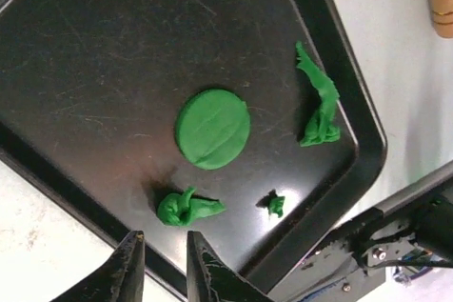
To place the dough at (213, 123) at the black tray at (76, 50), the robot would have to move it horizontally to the left in the image.
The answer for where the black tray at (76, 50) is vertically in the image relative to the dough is up.
